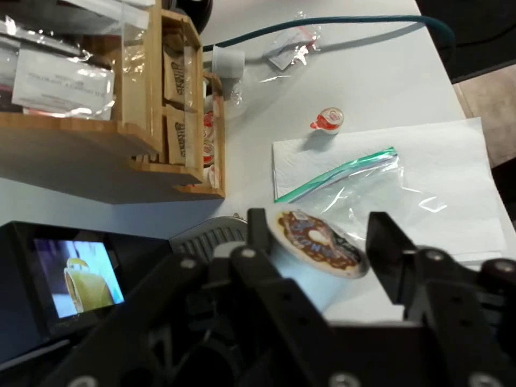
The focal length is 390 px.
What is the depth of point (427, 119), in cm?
54.4
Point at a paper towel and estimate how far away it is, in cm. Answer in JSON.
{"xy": [440, 148], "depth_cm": 53.3}
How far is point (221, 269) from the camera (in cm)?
12.5
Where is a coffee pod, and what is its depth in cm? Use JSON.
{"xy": [316, 257], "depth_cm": 15.0}
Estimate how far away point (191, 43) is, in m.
0.445
